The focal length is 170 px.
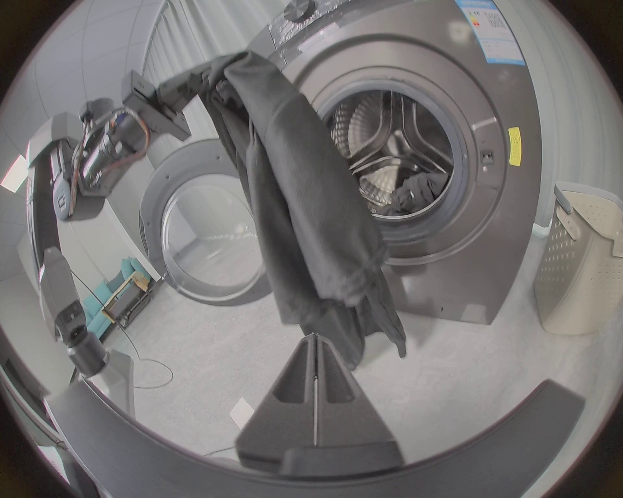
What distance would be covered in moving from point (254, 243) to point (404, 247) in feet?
1.212

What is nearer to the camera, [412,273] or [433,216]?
[433,216]

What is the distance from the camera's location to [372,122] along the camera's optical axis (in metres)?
0.459

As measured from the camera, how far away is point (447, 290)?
1.147 ft

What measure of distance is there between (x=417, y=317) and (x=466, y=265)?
0.911ft

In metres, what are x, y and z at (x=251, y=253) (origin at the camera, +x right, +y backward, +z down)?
(-0.160, -0.434, 0.013)

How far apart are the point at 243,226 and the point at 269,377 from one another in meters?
0.535

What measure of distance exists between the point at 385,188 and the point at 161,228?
0.736m

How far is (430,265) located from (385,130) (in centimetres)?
43.0

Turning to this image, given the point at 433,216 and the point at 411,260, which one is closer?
the point at 433,216

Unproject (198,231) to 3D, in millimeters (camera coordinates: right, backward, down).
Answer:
(-285, -374, -43)

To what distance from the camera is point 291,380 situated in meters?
0.057

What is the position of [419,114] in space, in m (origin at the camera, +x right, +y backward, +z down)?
(0.316, -0.359, -0.396)

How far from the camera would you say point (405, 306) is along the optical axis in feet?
1.572

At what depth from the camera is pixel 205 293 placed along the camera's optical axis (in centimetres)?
39.5

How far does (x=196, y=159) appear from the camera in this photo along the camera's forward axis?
0.305 meters

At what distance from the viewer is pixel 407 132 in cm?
40.7

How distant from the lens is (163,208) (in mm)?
322

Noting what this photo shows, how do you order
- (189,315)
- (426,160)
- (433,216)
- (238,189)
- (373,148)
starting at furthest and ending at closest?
(189,315), (373,148), (426,160), (238,189), (433,216)

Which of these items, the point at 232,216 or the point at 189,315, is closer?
the point at 232,216

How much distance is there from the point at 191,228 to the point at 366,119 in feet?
2.060

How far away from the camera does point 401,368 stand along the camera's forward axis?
38.2 cm

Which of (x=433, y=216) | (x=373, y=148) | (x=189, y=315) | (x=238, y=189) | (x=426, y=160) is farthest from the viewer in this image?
(x=189, y=315)
